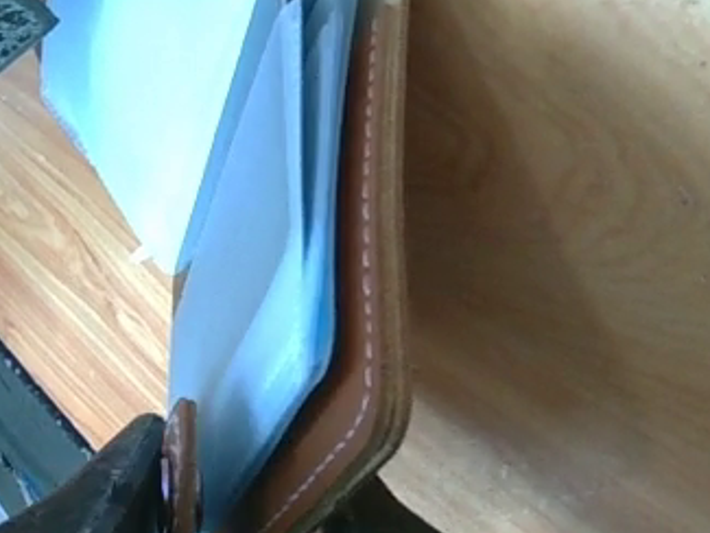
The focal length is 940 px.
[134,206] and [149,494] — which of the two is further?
[134,206]

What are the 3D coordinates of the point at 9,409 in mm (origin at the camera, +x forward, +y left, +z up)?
(389, 149, -62)

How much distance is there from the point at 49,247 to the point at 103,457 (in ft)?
0.569

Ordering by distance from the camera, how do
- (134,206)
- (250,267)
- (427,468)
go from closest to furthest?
(250,267) < (427,468) < (134,206)

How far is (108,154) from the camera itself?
198mm

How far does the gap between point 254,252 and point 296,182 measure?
1.6cm

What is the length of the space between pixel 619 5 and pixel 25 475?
0.358 meters

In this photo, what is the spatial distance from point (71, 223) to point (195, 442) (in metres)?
0.154

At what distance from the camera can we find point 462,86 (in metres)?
0.129

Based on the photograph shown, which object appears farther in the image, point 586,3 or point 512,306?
point 512,306

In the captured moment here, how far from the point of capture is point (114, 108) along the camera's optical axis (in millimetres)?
189

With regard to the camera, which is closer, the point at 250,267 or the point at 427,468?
the point at 250,267

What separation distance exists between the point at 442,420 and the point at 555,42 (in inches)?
2.61

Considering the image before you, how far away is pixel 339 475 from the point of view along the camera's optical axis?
96 millimetres

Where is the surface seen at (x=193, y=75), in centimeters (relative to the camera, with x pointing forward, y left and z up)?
(16.0, 2.8, 3.2)

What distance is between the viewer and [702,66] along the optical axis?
4.00 inches

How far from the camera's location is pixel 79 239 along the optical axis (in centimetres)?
25.7

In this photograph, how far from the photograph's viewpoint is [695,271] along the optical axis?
11.0 cm

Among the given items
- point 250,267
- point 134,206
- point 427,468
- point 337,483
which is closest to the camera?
point 337,483

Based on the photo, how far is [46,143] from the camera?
0.832 feet

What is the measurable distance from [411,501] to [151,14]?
0.099 metres

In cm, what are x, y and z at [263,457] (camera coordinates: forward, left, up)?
(10.8, 1.1, -2.2)

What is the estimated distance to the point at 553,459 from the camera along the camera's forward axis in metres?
0.138
